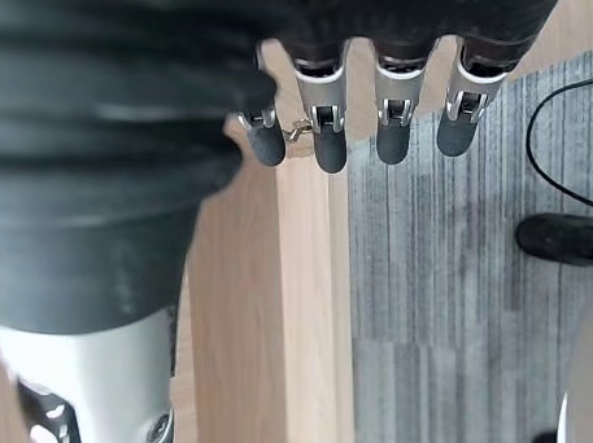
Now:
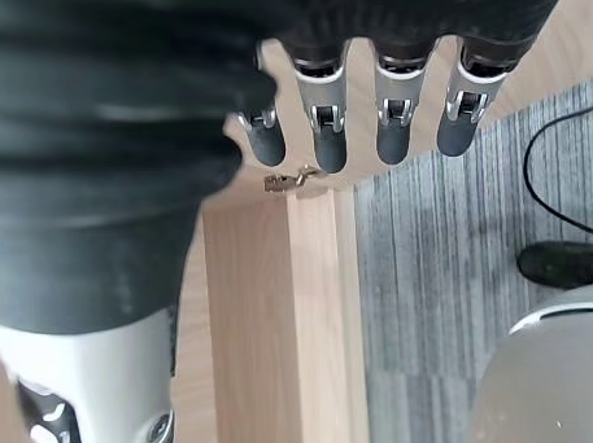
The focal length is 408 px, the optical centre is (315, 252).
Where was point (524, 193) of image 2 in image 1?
[527, 163]
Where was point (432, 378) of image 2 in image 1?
[421, 348]
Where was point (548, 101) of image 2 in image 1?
[558, 67]
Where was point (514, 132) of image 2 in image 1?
[520, 98]
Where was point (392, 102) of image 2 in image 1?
on the gripper
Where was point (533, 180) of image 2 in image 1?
[537, 150]
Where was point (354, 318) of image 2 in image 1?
[343, 285]
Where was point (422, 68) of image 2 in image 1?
on the gripper
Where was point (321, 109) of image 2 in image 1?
on the gripper
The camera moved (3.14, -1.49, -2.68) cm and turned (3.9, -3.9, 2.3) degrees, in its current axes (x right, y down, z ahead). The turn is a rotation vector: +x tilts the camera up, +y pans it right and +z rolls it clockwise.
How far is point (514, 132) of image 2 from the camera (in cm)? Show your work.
Same point in image 1: (520, 98)
Lens distortion: small
Without the rotation = (520, 98) rotated by (-3.9, 3.9, -2.3) degrees = (545, 115)
Shift in x = 545 − 514 = 31 px
Pixels from centre = 545 − 315 = 230 px
Depth = (focal length × move right − pixels from centre × move ahead) / shift = (408 × 3.14 − 230 × (-2.68)) / 31 = (1281.12 − (-616.4)) / 31 = 1897.52 / 31 = 61.2 cm
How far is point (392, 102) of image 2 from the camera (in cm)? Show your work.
Same point in image 1: it moves with the camera, so can't triangulate
Depth by eye ≈ 15.2 cm
